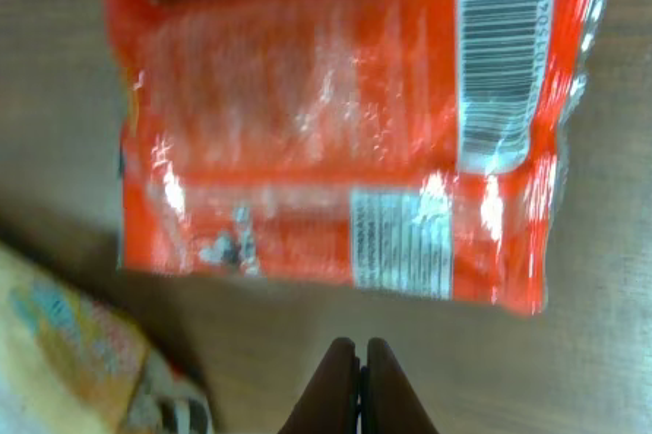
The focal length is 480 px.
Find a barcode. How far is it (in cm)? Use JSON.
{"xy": [505, 15], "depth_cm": 10.8}
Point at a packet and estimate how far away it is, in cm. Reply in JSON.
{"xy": [342, 146], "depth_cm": 13.1}
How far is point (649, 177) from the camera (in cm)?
13.3
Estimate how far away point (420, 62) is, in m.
0.116
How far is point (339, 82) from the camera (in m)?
0.124
